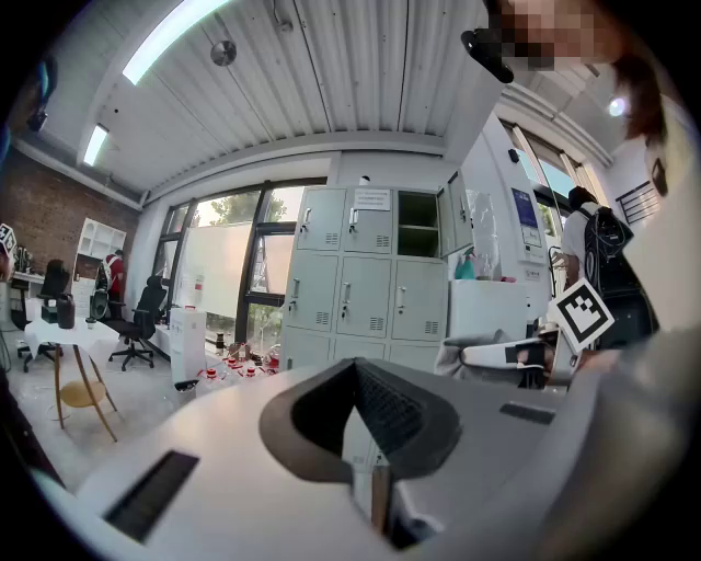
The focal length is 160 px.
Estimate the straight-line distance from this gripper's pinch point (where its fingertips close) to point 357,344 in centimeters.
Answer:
78.1

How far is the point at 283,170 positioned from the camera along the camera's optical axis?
1.709m

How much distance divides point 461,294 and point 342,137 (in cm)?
185.7

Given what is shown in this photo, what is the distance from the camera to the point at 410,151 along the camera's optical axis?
4.957 feet

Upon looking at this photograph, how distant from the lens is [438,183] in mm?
1435

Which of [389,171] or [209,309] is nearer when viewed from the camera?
[389,171]

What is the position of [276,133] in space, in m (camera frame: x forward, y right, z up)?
(1.425, -0.860, 1.686)

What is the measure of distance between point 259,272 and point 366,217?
4.801 ft

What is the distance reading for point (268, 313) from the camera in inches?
66.89

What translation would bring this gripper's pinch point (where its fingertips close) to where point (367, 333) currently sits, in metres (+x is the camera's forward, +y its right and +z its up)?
(0.730, 0.075, -0.229)

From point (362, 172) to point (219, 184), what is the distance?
208.8 centimetres

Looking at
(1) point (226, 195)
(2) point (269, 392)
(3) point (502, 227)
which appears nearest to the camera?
(2) point (269, 392)

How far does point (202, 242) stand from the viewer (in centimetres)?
191.5

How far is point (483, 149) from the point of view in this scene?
1.097 metres

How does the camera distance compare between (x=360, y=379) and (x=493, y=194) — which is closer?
(x=360, y=379)

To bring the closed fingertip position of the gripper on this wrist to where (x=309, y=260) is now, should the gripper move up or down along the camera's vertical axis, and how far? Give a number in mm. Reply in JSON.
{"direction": "up", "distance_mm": 167}

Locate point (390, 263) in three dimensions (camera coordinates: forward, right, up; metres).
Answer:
(0.879, 0.210, 0.089)

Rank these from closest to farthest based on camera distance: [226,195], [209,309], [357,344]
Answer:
[357,344], [209,309], [226,195]

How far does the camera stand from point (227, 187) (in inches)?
75.91

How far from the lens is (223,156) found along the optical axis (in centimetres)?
160.3

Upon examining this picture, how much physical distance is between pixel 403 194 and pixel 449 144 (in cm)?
117.4

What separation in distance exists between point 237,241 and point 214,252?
0.426 meters

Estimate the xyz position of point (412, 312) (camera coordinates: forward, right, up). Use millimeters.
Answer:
(832, 319, -173)

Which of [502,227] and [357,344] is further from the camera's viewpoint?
[502,227]

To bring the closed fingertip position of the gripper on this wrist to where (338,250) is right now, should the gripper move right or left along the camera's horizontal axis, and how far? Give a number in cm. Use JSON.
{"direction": "left", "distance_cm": 7.9}

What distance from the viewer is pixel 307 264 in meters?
0.924
